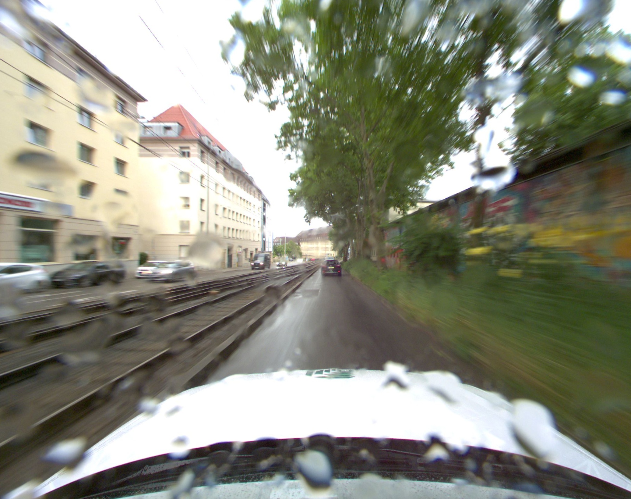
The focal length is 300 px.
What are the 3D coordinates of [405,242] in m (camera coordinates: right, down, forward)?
(2.90, -0.20, 9.40)

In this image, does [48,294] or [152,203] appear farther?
[152,203]

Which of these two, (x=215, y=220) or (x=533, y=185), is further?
(x=215, y=220)

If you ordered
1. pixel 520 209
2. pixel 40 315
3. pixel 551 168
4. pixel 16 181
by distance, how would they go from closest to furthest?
pixel 40 315 → pixel 551 168 → pixel 520 209 → pixel 16 181

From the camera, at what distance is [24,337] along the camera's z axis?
5478 millimetres

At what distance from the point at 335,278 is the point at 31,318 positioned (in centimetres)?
1622

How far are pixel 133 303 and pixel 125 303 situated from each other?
0.26 m

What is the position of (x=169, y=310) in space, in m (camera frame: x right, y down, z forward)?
(-4.19, 1.75, 8.63)

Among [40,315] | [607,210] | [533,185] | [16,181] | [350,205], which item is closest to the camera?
[607,210]

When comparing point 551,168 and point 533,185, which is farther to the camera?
point 533,185

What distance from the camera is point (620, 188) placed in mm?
6488

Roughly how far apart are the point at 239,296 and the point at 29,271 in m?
10.9

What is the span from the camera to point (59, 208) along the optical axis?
21.6 meters

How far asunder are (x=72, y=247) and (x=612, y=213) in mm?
29564

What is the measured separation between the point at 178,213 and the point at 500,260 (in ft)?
124

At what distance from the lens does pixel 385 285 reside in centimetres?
1063

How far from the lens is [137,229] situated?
98.5 feet

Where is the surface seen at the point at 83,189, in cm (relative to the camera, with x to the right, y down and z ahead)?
(-1830, -463, 2413)

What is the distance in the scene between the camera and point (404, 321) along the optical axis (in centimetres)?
670

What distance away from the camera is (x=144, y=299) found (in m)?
11.0

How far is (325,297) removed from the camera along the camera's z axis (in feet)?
36.1

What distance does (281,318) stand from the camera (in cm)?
714

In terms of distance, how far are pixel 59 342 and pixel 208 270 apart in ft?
114
